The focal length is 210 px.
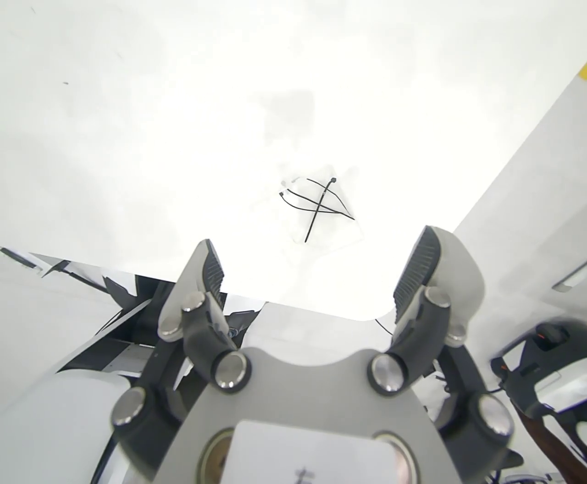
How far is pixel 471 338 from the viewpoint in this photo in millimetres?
1529

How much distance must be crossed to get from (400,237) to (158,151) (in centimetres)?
30.3

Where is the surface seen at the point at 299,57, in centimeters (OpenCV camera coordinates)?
(-1.0, -14.9, 18.0)

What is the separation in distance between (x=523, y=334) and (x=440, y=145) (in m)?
2.118

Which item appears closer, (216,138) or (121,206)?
(216,138)

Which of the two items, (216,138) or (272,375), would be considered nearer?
(272,375)

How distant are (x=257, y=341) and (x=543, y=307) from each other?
6.488ft

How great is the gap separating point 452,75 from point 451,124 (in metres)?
0.043

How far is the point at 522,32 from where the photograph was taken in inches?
6.79

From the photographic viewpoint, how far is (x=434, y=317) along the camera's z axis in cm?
7.0

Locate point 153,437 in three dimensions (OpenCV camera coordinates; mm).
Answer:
(-44, 58, 56)

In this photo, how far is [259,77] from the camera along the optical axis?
187 millimetres

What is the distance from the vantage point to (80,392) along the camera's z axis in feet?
1.116

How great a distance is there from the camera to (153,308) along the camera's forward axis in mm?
695

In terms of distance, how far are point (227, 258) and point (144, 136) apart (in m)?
0.166

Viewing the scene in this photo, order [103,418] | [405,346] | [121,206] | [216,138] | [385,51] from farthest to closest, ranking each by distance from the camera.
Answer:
[103,418] > [121,206] > [216,138] > [385,51] > [405,346]

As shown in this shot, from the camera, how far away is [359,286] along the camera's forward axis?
1.049 ft

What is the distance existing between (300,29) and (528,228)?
1.492m

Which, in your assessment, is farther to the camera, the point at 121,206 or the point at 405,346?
the point at 121,206

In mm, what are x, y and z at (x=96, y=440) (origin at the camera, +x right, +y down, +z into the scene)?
(-334, 333, 313)

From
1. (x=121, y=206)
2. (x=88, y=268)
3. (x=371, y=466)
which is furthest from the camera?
(x=88, y=268)

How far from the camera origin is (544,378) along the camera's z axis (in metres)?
1.308

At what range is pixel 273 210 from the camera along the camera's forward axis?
0.829 feet
